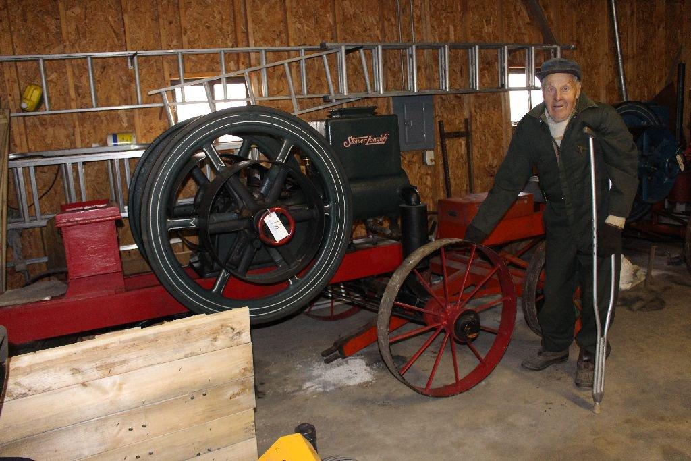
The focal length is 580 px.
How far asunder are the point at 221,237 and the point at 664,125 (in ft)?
17.2

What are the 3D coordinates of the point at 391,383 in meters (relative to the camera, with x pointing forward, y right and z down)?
(3.48, 0.28, 0.92)

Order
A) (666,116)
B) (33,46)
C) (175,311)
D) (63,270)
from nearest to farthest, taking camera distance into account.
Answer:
(175,311) → (63,270) → (33,46) → (666,116)

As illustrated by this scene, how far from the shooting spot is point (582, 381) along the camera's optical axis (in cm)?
324

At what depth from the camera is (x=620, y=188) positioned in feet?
9.84

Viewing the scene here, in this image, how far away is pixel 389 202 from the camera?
3570 mm

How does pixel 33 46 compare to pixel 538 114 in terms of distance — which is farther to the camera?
pixel 33 46

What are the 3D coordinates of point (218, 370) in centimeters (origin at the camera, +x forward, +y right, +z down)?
(221, -49, 54)

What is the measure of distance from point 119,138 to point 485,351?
3650 millimetres

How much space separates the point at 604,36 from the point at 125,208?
6.13 meters

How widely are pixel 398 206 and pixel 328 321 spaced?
4.98 ft

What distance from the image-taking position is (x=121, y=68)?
529 cm

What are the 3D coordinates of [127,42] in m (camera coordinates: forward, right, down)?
(5.25, -1.98, -1.71)

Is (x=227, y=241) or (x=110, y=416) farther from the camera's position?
(x=227, y=241)

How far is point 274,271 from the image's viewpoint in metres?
3.08

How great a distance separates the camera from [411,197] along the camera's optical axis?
136 inches

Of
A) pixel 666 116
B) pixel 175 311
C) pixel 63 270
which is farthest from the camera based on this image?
pixel 666 116

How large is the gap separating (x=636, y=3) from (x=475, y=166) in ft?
10.6

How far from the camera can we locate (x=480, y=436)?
112 inches

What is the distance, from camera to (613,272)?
3148 mm

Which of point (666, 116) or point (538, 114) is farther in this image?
point (666, 116)

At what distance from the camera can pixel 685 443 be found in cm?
265

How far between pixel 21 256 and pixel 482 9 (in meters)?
5.43
